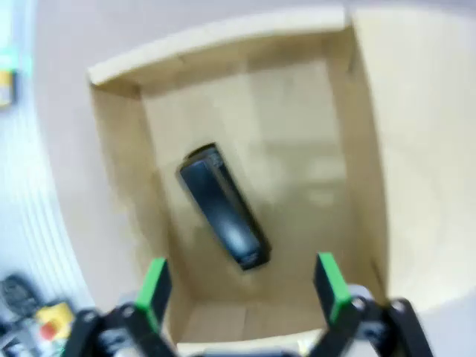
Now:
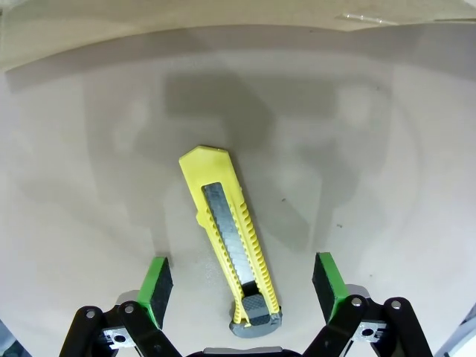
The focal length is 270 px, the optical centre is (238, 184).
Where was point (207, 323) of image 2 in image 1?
out of view
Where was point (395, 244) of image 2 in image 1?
hidden
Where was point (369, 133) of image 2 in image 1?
hidden
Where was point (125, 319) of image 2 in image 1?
on the gripper
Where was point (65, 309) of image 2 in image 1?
out of view
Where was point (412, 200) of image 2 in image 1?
hidden
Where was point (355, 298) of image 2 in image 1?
on the gripper
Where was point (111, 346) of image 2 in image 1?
on the gripper
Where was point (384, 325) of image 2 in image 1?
on the gripper
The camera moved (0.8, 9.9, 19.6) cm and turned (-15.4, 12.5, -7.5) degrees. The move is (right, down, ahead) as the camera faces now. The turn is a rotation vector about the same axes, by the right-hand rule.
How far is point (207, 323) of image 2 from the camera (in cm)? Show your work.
Same point in image 1: out of view, so can't triangulate
Depth ~ 18.0 cm
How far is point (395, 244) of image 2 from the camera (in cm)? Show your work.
Same point in image 1: hidden, so can't triangulate
Depth ~ 16.1 cm
